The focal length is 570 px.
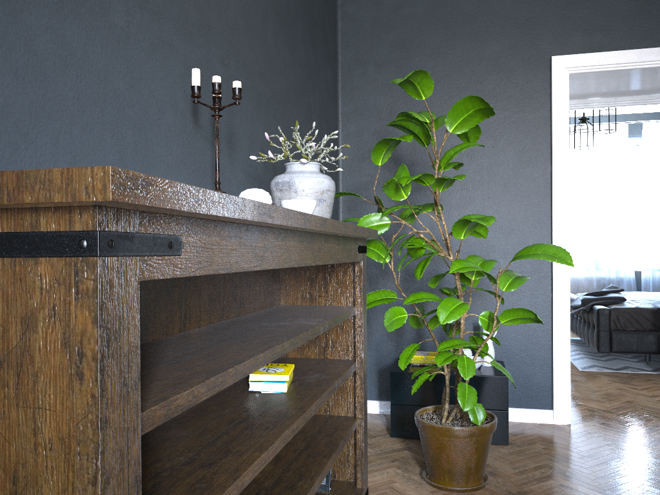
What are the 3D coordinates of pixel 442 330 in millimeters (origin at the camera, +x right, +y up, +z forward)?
(735, -486, 3734)

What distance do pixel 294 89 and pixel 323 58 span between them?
70 centimetres

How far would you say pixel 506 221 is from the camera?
3635 millimetres

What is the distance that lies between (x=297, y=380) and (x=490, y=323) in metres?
1.10

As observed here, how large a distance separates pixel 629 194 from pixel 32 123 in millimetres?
8402

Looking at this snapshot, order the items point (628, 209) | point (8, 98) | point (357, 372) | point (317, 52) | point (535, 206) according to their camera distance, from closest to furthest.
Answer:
point (8, 98) → point (357, 372) → point (317, 52) → point (535, 206) → point (628, 209)

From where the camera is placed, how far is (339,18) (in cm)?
388

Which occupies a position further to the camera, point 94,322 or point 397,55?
point 397,55

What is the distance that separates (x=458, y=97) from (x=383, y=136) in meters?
0.54

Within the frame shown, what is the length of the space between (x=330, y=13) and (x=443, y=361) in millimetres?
2385

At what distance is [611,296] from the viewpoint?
540cm

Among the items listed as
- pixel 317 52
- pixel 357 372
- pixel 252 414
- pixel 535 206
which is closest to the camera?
pixel 252 414

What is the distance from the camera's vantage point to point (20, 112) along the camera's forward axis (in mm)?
1117

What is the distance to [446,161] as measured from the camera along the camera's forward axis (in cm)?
262

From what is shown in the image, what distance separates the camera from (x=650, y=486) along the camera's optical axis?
259 centimetres

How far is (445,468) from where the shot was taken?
2558 millimetres

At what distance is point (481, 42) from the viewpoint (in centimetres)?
366

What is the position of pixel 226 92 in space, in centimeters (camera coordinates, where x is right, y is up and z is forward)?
(-38, 60, 208)

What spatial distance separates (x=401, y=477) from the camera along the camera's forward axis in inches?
107

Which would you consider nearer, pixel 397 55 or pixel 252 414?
pixel 252 414

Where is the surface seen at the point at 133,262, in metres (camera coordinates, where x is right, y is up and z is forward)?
(-0.26, -0.01, 0.74)

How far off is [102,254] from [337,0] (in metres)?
3.65

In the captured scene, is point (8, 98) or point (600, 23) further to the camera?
point (600, 23)
